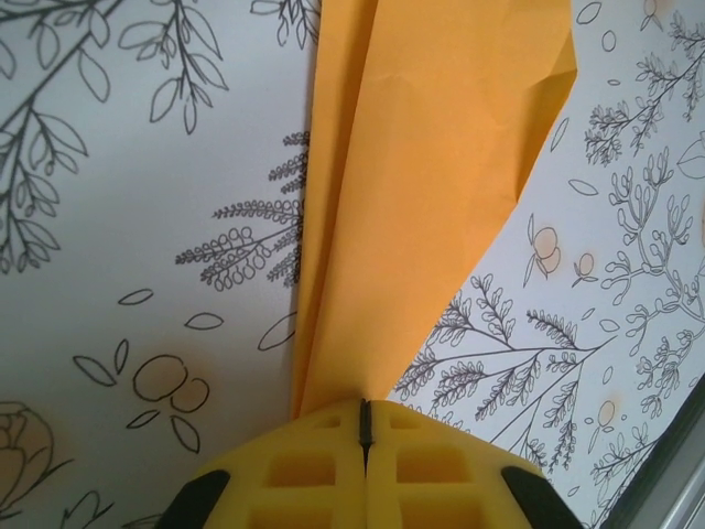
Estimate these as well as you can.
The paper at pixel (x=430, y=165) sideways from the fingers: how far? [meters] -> 0.014 m to the right.
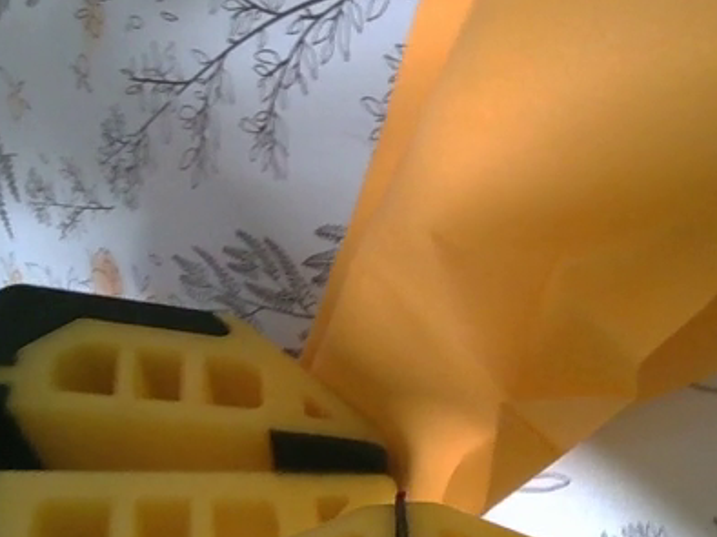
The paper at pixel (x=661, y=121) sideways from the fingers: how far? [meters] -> 0.026 m to the right.
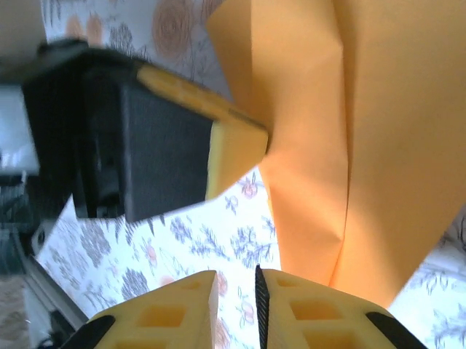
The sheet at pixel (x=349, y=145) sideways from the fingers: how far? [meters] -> 0.045 m to the right.
